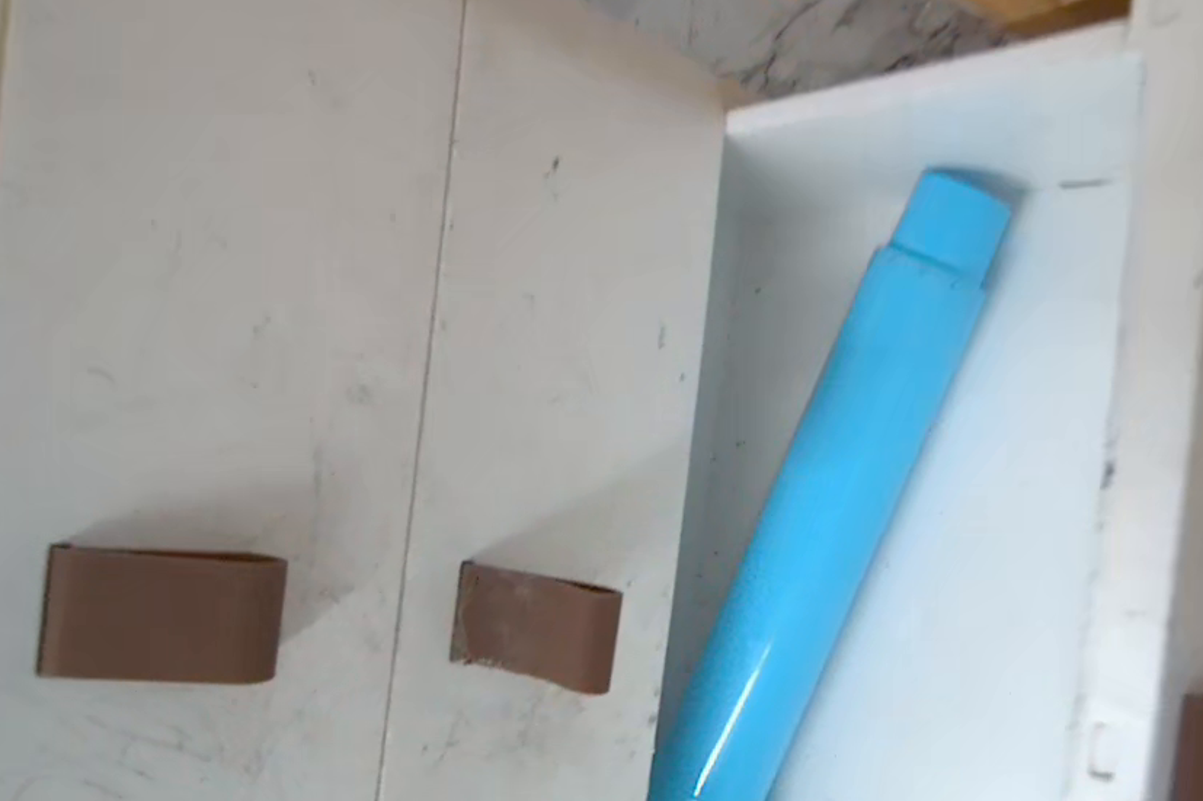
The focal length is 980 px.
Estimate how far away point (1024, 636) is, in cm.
26.2
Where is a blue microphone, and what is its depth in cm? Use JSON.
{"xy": [809, 572], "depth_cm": 27.5}
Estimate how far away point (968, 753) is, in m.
0.272
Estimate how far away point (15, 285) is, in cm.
15.3
